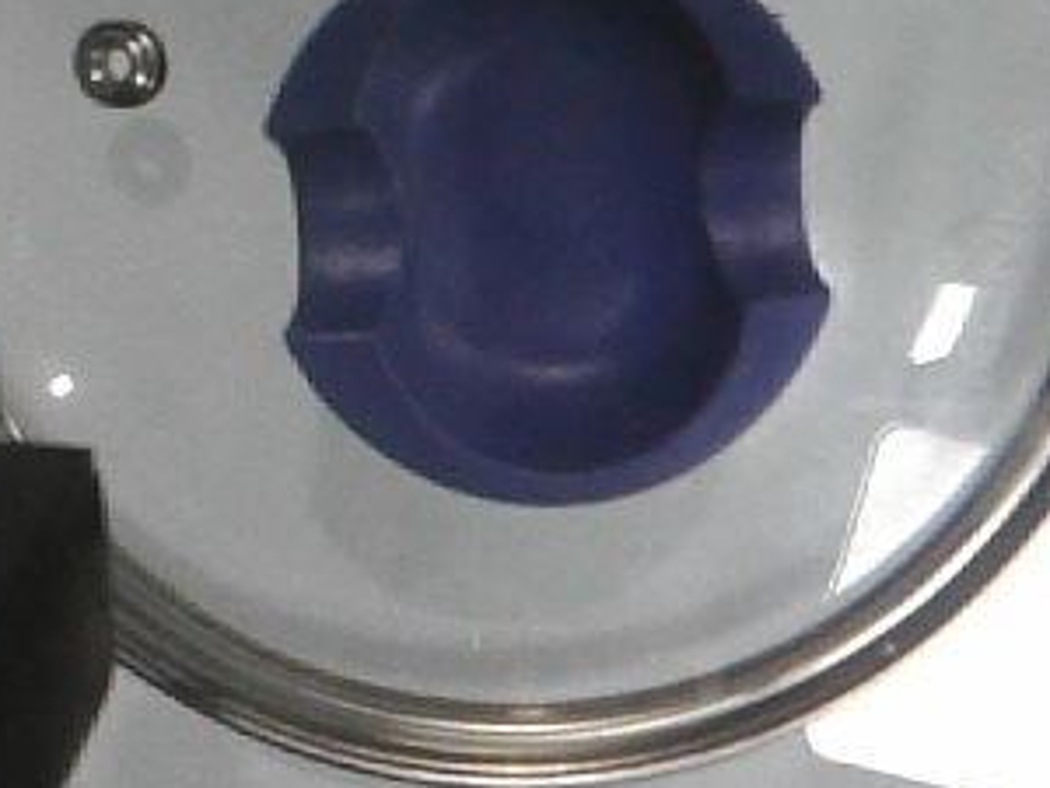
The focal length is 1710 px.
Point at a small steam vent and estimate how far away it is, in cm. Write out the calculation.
Position in the image: (113, 61)
Endpoints: (71, 64), (166, 64)
Apparent span = 166 - 71 = 95 px
True span ≈ 1.1 cm
Distance = focal length × true span / apparent span = 1710 × 1.1 / 95 = 19.8 cm
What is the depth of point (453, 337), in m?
0.184
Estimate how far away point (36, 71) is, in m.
0.224
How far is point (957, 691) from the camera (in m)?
0.251
